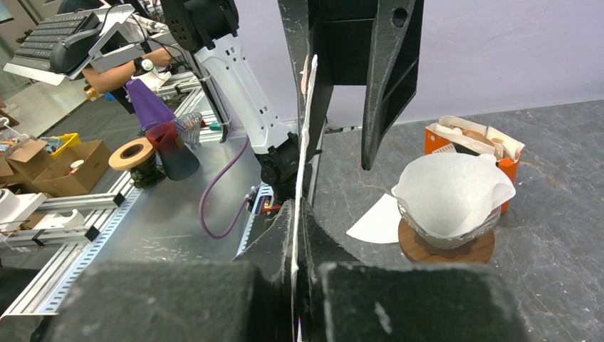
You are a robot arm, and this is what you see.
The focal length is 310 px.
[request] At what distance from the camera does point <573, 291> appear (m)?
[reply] About 0.397m
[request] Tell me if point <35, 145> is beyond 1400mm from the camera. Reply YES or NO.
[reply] YES
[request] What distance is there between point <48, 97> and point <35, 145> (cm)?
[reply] About 204.6cm
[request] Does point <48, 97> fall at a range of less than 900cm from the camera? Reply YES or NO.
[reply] YES
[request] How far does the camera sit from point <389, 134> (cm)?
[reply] About 74.0cm
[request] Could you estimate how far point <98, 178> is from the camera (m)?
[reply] About 2.593m
